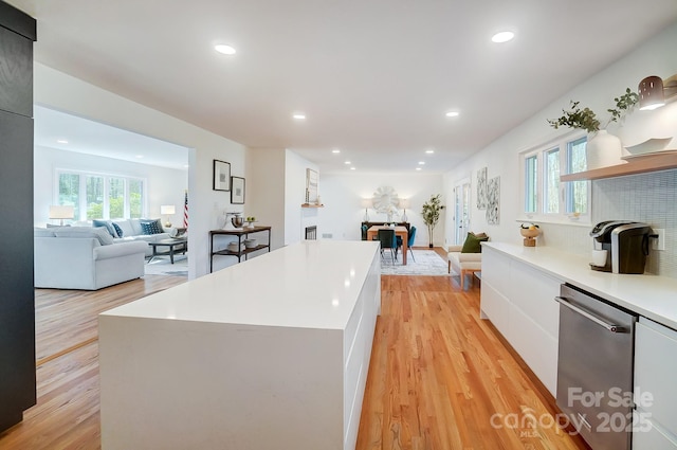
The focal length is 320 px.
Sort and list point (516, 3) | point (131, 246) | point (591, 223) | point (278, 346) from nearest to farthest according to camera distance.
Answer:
1. point (278, 346)
2. point (516, 3)
3. point (591, 223)
4. point (131, 246)

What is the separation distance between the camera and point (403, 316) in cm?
372

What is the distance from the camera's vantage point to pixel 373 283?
2.80 metres

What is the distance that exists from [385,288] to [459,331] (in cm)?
179

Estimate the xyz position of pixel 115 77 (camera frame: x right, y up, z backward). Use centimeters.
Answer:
(-194, 128, -282)

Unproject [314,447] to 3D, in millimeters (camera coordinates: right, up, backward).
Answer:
(-76, -711, -1039)

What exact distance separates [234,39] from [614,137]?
267 cm

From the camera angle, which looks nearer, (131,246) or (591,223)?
(591,223)

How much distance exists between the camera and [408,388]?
2.25 meters

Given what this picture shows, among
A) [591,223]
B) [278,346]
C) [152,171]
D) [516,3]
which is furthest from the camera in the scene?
[152,171]

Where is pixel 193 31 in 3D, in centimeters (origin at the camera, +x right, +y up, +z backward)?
(-91, 121, -204)

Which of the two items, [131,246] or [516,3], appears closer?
[516,3]

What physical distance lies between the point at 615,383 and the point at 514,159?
138 inches

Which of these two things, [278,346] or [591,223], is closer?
[278,346]

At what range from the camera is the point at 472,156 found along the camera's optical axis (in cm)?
664

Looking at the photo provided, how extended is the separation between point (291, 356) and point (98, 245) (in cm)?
504

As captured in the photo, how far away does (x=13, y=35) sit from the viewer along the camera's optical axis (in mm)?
1804

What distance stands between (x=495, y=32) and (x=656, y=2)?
76 cm

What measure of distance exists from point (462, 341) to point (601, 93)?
2353 millimetres

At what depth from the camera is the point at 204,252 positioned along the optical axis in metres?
5.05

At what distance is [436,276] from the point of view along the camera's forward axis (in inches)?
232

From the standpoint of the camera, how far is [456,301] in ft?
14.3

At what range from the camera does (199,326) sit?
110 centimetres
